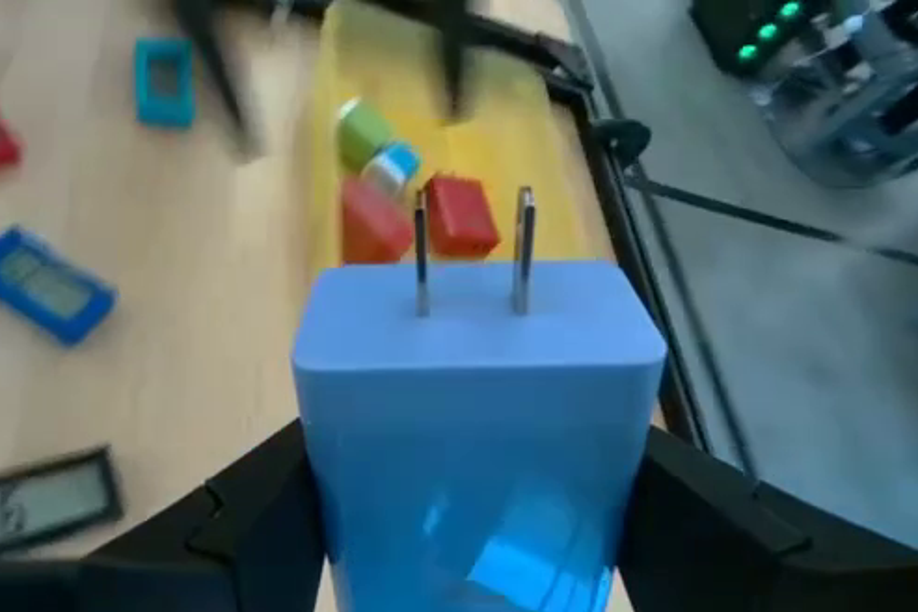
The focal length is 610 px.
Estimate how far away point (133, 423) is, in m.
0.308
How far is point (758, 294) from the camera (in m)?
2.228
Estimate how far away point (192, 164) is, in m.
0.397
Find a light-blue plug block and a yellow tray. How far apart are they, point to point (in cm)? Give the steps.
Light-blue plug block: at (475, 406), depth ≈ 7.7 cm
Yellow tray: at (375, 66), depth ≈ 49.6 cm
Gap across the image ≈ 23.1 cm
Depth gap = 49.6 − 7.7 = 41.9 cm
Distance = √(gap across the image² + depth gap²) = √(23.1² + 41.9²) = 47.8 cm
